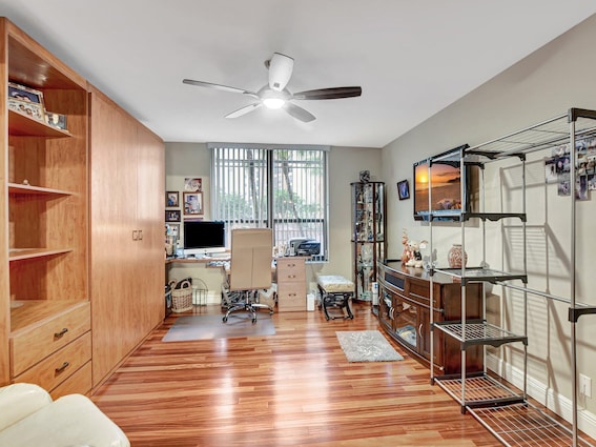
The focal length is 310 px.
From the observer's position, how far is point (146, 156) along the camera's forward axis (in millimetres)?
3521

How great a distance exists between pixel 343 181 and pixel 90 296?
3.85 metres

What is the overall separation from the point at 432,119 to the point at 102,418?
391cm

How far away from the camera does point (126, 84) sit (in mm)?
2871

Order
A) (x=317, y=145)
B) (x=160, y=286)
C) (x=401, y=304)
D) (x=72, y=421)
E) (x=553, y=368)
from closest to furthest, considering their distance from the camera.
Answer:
(x=72, y=421), (x=553, y=368), (x=401, y=304), (x=160, y=286), (x=317, y=145)

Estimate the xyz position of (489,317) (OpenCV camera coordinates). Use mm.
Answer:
(1682, 821, 2675)

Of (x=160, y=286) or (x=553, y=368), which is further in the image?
(x=160, y=286)

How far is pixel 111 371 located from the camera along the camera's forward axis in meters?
2.74

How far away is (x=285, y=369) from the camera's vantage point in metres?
2.79

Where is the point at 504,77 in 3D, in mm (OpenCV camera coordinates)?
(1682, -1191, 2479)

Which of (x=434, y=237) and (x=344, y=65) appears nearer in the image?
(x=344, y=65)

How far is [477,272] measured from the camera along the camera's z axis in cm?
236

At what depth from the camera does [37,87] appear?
2404 millimetres

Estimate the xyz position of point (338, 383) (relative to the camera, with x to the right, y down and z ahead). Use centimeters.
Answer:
(34, 130, 253)

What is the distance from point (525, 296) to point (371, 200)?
9.29 feet

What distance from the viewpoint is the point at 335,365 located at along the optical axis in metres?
2.84

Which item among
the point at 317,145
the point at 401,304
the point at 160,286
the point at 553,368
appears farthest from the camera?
the point at 317,145

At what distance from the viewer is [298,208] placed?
520 centimetres

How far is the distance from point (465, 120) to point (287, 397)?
295cm

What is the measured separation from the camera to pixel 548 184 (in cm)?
211

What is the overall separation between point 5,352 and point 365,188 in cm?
430

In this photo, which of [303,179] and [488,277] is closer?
[488,277]

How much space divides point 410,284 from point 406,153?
211cm
